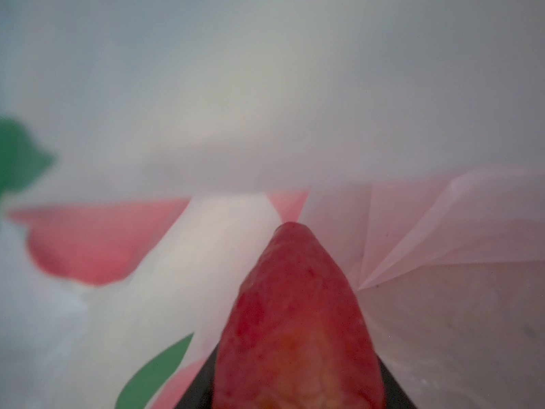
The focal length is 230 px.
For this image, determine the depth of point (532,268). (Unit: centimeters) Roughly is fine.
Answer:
I'd say 9 centimeters.
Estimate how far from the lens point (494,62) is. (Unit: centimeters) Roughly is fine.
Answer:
That's 11 centimeters.
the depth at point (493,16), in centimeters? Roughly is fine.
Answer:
Point (493,16) sits about 11 centimeters away.
